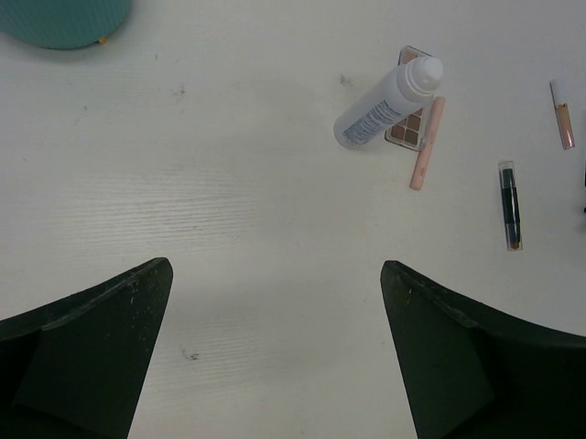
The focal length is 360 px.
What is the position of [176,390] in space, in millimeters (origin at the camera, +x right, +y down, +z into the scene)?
(-112, 163, 349)

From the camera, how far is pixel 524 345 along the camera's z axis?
0.061 m

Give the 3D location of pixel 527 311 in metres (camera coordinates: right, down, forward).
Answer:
(0.323, 0.117, 0.480)

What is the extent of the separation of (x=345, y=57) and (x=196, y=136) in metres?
0.210

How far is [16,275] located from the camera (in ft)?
1.051

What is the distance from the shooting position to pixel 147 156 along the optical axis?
36.2cm

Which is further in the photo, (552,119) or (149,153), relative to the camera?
(552,119)

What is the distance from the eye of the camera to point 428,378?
10.1 cm

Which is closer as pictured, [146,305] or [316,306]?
[146,305]

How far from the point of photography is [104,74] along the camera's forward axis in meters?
0.357

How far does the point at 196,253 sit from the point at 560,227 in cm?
50.8

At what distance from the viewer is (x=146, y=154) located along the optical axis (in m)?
0.362

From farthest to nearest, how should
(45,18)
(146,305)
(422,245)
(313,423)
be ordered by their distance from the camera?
(422,245) > (313,423) > (45,18) > (146,305)

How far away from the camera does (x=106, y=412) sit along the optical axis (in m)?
0.099

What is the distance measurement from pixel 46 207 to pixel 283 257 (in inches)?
9.27

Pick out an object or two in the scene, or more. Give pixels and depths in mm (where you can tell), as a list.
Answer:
- small clear tube [563,112]
- pinkish-brown palette [409,131]: 447 mm
- black stick [510,207]: 476 mm
- white bottle [386,102]: 320 mm
- teal tub [59,20]: 293 mm
- pale pink stick [428,143]: 449 mm

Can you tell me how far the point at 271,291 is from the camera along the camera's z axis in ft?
1.263

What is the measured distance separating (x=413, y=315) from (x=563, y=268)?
0.528m
